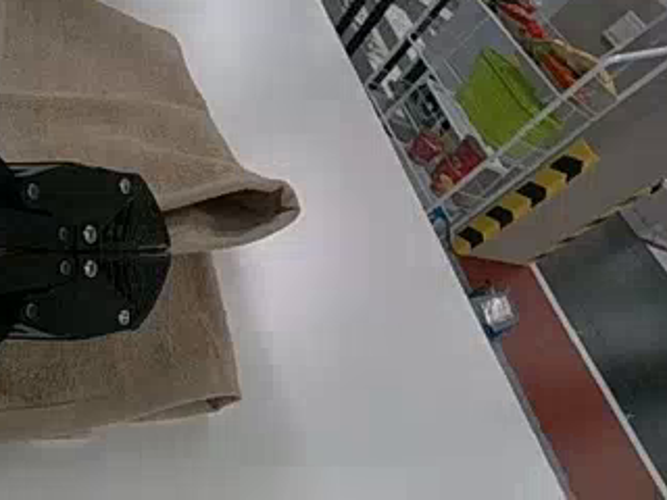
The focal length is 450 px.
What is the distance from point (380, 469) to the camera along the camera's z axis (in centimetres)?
35.8

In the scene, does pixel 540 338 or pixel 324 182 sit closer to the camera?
pixel 324 182

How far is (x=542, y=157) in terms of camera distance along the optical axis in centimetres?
165.7

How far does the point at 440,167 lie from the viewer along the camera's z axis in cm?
181.7

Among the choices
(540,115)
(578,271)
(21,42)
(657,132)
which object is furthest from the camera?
(578,271)

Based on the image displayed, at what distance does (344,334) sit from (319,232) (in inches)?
4.65

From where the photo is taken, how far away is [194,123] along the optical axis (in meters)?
0.411

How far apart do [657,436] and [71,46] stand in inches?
131.91

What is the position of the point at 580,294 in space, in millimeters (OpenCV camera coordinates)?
(1751, 318, 3241)

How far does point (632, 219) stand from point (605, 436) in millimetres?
4545

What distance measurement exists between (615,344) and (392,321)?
3275mm

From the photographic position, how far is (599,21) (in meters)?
1.998

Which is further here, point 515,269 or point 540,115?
point 515,269

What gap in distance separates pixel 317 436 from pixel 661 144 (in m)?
2.379

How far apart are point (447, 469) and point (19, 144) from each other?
1.406 ft

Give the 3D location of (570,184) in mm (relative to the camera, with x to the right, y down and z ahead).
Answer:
(1123, -312, 2168)

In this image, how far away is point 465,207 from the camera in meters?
1.819

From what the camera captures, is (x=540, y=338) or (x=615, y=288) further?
(x=615, y=288)

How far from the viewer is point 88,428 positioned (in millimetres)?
242

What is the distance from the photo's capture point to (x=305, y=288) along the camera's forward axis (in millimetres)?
421

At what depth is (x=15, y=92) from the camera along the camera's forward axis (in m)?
0.329

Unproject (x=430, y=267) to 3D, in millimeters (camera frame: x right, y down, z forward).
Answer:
(123, 22, 579)

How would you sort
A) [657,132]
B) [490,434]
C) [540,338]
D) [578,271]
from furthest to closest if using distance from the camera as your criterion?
[578,271], [540,338], [657,132], [490,434]
